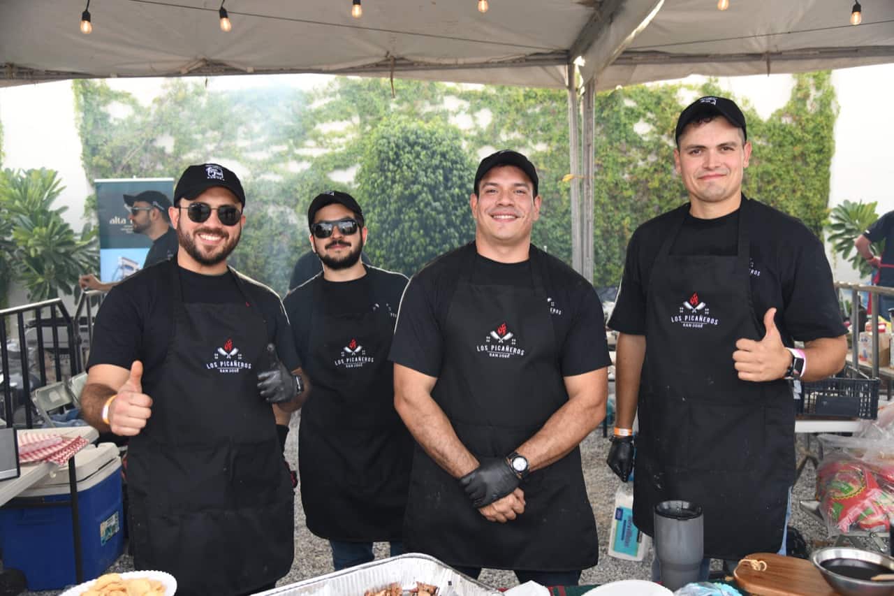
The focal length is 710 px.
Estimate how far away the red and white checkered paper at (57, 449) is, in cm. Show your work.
Edge pixels: (18, 442), (88, 443)
Actual size ≈ 30.9 cm
Size in the image = √((88 - 18)² + (443 - 442)²) = 70 px
Depth = focal length × actual size / size in the image = 710 × 30.9 / 70 = 313.4 cm
